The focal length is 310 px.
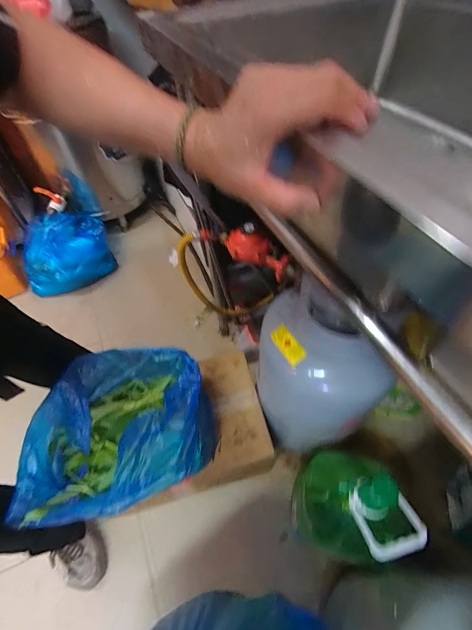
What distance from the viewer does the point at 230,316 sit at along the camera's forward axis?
1.077m

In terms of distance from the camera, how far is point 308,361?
0.579 m

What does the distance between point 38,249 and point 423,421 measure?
1434mm

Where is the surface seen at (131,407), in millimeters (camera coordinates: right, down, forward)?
(-211, 188, 619)

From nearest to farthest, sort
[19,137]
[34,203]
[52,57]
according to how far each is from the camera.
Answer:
[52,57], [19,137], [34,203]

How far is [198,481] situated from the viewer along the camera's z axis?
2.565 ft

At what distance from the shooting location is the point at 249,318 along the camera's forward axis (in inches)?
40.53

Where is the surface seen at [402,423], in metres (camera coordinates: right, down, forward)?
(0.498, 0.326, 0.918)

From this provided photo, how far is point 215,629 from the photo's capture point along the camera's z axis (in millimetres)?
475

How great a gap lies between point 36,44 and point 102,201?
3.859 feet

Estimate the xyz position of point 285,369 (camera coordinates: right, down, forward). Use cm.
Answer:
(9.9, 10.8, 61.1)

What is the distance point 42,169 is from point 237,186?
51.66 inches

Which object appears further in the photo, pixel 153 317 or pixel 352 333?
pixel 153 317

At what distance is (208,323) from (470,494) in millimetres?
897

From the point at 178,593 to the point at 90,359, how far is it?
1.910ft

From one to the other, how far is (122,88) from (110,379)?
54.8 cm

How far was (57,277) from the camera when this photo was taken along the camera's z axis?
1.163 m

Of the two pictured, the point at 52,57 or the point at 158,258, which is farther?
the point at 158,258

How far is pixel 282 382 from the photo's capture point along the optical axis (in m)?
0.636

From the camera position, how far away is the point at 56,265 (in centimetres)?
114.5

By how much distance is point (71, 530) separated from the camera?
0.701m

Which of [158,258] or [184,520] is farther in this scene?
[158,258]

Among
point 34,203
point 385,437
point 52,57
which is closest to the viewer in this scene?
point 52,57
